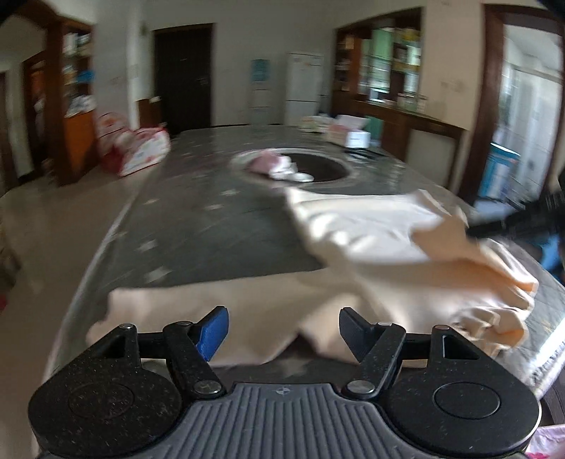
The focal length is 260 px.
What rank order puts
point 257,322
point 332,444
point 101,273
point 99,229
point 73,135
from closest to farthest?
point 332,444 < point 257,322 < point 101,273 < point 99,229 < point 73,135

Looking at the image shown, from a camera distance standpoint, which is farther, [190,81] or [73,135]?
[190,81]

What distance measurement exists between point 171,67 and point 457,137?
13.883ft

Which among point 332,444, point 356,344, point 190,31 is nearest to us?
point 332,444

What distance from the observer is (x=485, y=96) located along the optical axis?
139.8cm

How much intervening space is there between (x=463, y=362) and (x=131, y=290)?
0.914 feet

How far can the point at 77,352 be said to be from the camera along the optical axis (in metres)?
0.166

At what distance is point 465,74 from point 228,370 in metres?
2.633

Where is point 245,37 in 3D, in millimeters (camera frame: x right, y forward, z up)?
(-640, 3225, 3429)

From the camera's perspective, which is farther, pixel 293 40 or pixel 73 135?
pixel 293 40

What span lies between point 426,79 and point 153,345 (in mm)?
2971

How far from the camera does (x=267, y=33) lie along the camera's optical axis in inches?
127.24

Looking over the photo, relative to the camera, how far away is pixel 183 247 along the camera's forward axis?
0.303 m

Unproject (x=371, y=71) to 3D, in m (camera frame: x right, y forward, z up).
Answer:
(1.387, 3.358, 2.840)

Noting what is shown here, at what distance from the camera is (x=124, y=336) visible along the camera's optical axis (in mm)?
79

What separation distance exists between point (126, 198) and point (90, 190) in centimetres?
70.0

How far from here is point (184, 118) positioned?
12.748ft

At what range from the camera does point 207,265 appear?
0.910ft

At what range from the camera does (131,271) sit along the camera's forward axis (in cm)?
26.1

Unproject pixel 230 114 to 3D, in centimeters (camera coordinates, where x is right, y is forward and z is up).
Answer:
(-92.5, 398.5, 227.4)

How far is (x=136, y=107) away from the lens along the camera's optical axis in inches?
113.32

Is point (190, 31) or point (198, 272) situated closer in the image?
point (198, 272)

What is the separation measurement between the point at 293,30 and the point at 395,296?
4763mm
